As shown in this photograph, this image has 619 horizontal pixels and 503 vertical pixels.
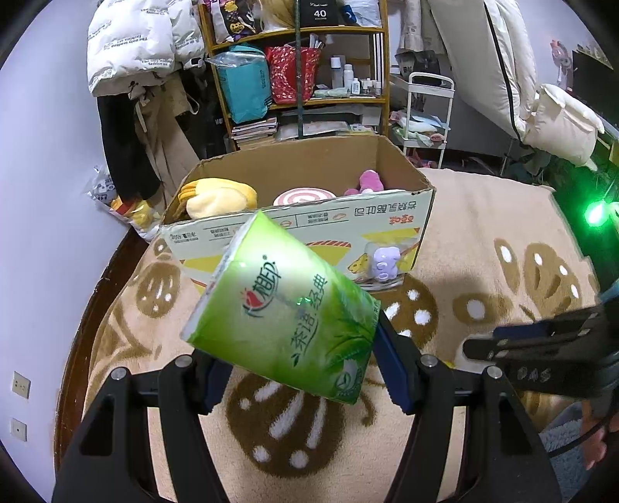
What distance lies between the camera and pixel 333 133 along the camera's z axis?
95.3 centimetres

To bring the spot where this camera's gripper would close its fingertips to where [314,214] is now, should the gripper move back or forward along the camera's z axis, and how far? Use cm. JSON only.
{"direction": "forward", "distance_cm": 5.2}

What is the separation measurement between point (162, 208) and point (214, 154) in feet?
1.128

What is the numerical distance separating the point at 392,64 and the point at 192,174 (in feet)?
3.494

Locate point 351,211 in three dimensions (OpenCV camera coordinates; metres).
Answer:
(0.036, -0.032, 0.183)

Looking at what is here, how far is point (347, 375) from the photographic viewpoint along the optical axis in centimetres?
8.5

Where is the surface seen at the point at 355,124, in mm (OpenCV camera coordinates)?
(224, -583, 961)

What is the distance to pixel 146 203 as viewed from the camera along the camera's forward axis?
83.6 cm

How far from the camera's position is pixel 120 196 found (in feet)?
2.394

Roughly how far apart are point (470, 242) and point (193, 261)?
350 millimetres

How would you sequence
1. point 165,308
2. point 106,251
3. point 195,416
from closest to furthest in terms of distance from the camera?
point 195,416 < point 165,308 < point 106,251

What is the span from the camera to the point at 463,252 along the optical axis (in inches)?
10.71

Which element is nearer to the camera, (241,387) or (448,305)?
(241,387)

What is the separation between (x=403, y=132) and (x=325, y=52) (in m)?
0.572

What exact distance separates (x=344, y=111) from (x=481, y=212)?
814mm

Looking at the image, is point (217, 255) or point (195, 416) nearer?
point (195, 416)

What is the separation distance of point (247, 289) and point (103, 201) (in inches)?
41.12

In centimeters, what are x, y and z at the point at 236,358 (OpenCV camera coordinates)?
(-2.1, 3.2, 6.5)

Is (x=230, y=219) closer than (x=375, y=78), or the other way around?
(x=230, y=219)

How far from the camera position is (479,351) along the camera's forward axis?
0.136 meters

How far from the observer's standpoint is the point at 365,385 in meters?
0.191

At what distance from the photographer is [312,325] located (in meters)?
0.080

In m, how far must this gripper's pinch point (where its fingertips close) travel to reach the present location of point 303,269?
0.054

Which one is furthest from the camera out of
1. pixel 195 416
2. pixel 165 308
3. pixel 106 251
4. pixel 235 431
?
pixel 106 251

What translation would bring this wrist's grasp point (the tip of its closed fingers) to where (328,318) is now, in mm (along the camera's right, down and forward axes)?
(8, -11, -46)

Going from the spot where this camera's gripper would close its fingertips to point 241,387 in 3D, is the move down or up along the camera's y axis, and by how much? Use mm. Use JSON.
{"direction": "down", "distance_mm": 94}

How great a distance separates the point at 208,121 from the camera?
0.907 metres
